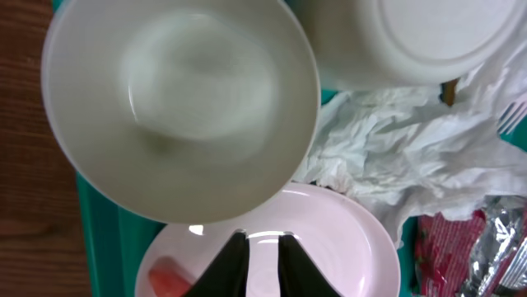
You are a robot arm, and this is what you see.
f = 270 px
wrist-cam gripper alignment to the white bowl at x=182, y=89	4.6 cm to the left; 3.5 cm up
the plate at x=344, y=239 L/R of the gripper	Right
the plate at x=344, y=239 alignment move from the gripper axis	6.0 cm to the right; 7.4 cm down
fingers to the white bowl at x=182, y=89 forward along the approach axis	8.2 cm
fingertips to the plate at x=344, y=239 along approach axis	7.7 cm
